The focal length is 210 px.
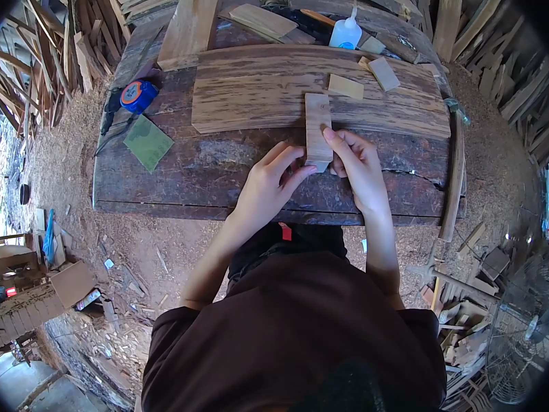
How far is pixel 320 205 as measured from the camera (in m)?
0.32

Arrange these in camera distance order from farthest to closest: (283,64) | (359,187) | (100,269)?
1. (100,269)
2. (283,64)
3. (359,187)

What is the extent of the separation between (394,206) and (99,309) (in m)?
2.06

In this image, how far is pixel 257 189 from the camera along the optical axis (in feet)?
0.85

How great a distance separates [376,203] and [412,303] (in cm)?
157.0

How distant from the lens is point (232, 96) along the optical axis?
0.887 feet

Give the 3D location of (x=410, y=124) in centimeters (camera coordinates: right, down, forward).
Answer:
(22.9, -13.7, 27.9)

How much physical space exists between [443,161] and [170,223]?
4.394 feet

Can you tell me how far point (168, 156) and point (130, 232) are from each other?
1.20 m

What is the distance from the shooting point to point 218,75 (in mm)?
271

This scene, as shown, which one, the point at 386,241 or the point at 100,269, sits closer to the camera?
the point at 386,241

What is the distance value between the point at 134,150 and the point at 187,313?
0.30 meters

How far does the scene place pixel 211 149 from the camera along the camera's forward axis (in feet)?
1.05

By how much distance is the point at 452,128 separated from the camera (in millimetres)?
310

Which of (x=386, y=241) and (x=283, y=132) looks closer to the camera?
(x=386, y=241)

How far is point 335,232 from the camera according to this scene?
561mm

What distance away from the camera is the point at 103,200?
0.31m

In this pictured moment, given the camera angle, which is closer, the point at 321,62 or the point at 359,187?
the point at 359,187

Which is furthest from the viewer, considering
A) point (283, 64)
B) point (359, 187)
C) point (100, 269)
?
point (100, 269)

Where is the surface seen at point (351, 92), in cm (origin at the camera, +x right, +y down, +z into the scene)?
(11.5, -16.7, 26.2)

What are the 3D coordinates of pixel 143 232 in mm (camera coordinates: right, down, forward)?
(-857, 175, 1177)

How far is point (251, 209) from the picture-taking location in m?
0.27

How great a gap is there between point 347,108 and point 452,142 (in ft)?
0.91
